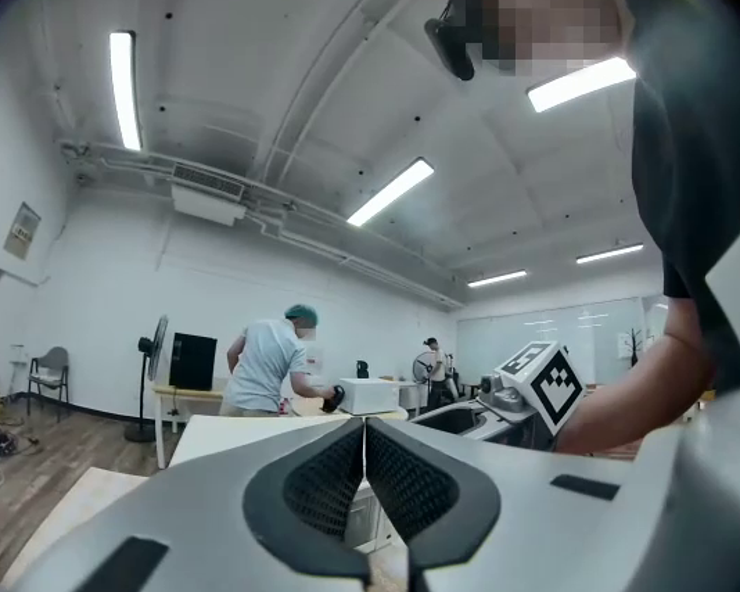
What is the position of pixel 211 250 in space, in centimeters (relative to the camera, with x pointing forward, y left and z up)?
(245.7, 217.8, 67.2)

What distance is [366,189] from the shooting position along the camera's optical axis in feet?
9.806

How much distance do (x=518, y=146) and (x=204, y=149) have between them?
3869 millimetres

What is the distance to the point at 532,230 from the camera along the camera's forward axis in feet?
11.241

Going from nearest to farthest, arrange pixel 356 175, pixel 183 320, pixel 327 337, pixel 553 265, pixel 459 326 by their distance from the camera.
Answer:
pixel 183 320
pixel 356 175
pixel 327 337
pixel 553 265
pixel 459 326

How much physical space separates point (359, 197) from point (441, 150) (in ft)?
4.445

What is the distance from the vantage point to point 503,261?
4498 mm

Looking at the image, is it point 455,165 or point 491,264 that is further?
point 491,264

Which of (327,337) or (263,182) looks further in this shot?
(327,337)

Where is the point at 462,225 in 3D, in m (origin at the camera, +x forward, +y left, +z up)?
(3.669, -1.705, 1.327)

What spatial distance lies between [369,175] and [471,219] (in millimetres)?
1986

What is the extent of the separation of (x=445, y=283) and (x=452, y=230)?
5.459ft

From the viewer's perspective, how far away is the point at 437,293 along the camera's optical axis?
15.233 feet

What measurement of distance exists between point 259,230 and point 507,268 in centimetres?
539.3

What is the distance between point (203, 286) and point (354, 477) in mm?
3135

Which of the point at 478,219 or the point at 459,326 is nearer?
the point at 478,219

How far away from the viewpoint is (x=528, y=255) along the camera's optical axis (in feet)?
13.530

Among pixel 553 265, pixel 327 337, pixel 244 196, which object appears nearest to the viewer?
pixel 244 196

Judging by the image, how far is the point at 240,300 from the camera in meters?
2.598

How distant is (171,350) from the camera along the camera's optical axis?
190.9 cm

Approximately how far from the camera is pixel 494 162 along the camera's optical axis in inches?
92.00

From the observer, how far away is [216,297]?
2408 mm

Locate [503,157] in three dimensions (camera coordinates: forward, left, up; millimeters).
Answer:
(2145, -1662, 1751)
